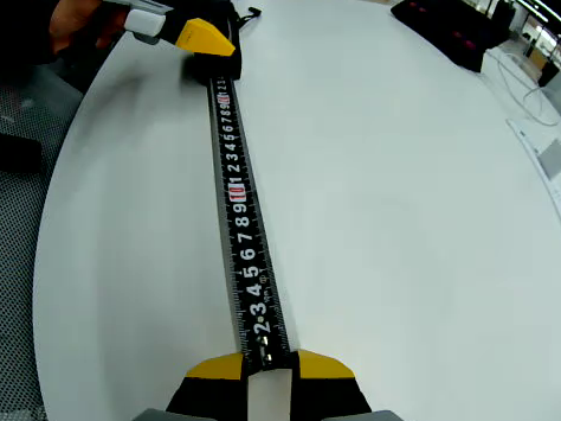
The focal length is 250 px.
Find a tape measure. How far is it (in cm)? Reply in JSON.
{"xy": [256, 303], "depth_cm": 11.6}
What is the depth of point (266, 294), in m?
0.118
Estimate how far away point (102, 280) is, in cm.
14.4
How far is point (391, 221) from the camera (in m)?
0.153
